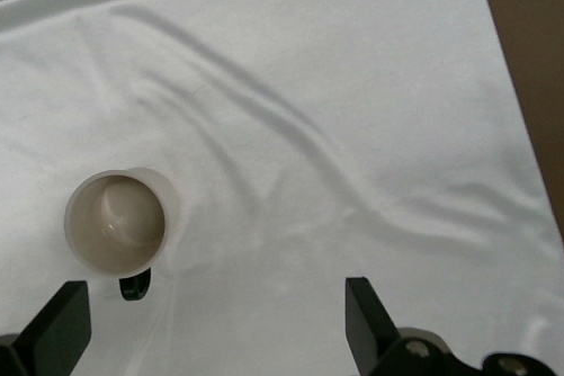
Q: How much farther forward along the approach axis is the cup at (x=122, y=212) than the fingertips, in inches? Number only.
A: 11.3
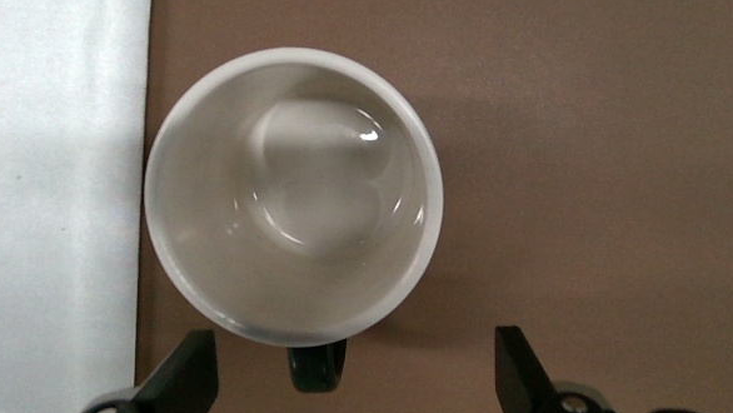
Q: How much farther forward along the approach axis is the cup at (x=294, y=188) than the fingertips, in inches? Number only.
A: 3.1
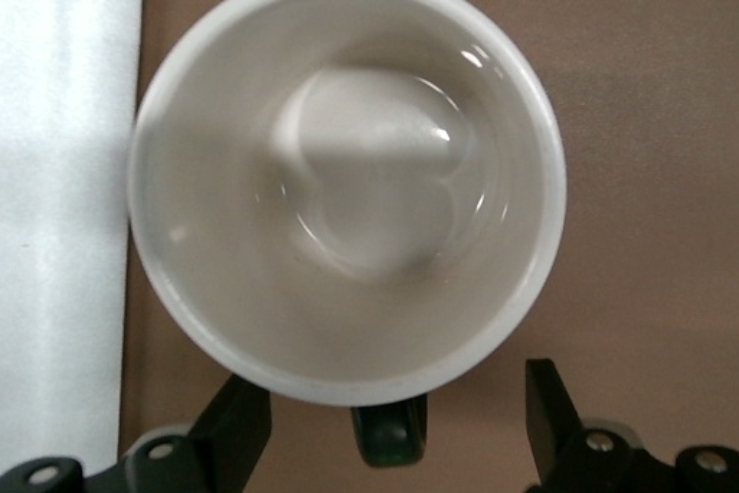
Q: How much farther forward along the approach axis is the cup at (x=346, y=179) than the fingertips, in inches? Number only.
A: 1.8
